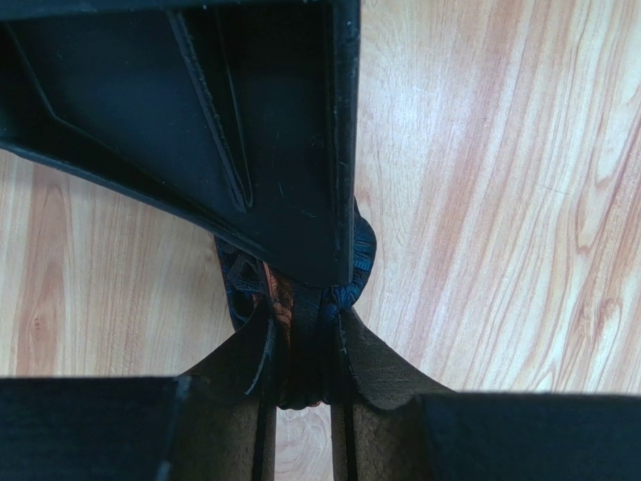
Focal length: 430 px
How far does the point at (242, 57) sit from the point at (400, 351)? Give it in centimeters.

I get 12.5 centimeters.

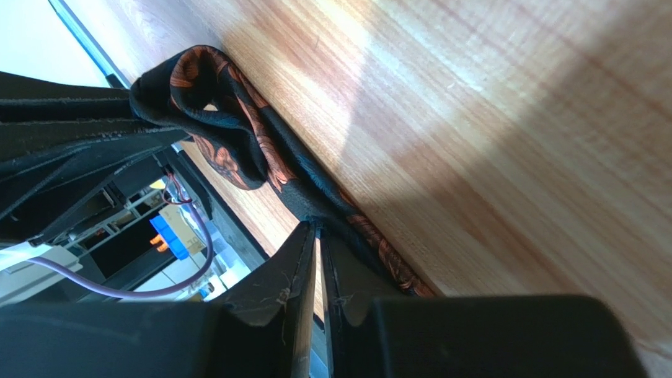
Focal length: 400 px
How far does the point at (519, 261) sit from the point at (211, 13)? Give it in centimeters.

I get 11.6 centimeters.

